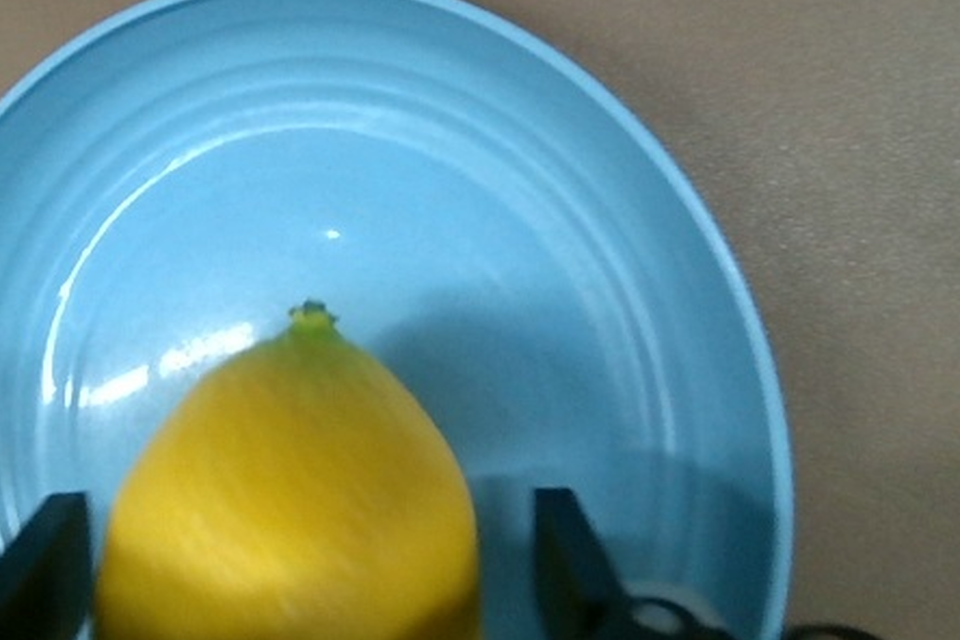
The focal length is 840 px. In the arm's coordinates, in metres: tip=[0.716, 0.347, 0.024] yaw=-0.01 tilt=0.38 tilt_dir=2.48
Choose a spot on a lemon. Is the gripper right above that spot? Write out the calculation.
Lemon: pixel (286, 528)
Spot straight below the gripper: (313, 509)
Error right in the image ≈ 0.015 m (measured parallel to the ground, though from here the point appears left of the landing spot)
Error up in the image ≈ 0.010 m (measured parallel to the ground, though from here the point appears below the landing spot)
Image right, in the arm's axes = (cos(yaw), sin(yaw)) = (cos(-0.01), sin(-0.01)) = (1.000, -0.010)
Image up, in the arm's axes = (-sin(yaw), cos(yaw)) = (0.010, 1.000)
Move = error right × image right + error up × image up = 0.015 × (1.000, -0.010) + 0.010 × (0.010, 1.000) = (0.015, 0.010) m
Goal = tip + move = (0.716, 0.347) + (0.015, 0.010) = (0.731, 0.357) m
Distance to move = √(0.015² + 0.010²) = 0.018 m
Lined up (within 0.02 m)? 0.018 < 0.02, so yes
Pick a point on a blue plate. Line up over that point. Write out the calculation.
Blue plate: pixel (321, 156)
Spot straight below the gripper: (313, 509)
Error right in the image ≈ -0.004 m
Error up in the image ≈ 0.073 m
Image right, in the arm's axes = (cos(yaw), sin(yaw)) = (cos(-0.01), sin(-0.01)) = (1.000, -0.010)
Image up, in the arm's axes = (-sin(yaw), cos(yaw)) = (0.010, 1.000)
Move = error right × image right + error up × image up = -0.004 × (1.000, -0.010) + 0.073 × (0.010, 1.000) = (-0.003, 0.073) m
Goal = tip + move = (0.716, 0.347) + (-0.003, 0.073) = (0.713, 0.420) m
Distance to move = √((-0.003)² + 0.073²) = 0.073 m
Lined up already (within 0.02 m)? 0.073 ≥ 0.02, so no
